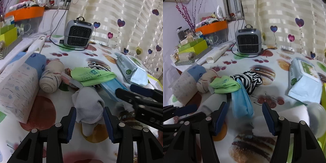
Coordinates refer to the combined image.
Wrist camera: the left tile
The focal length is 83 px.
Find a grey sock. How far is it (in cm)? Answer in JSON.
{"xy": [88, 103], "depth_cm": 13.1}
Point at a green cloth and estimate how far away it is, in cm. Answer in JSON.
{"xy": [92, 75], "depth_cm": 16.9}
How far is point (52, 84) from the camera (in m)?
0.148
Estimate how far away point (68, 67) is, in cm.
24.7
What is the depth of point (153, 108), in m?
0.075
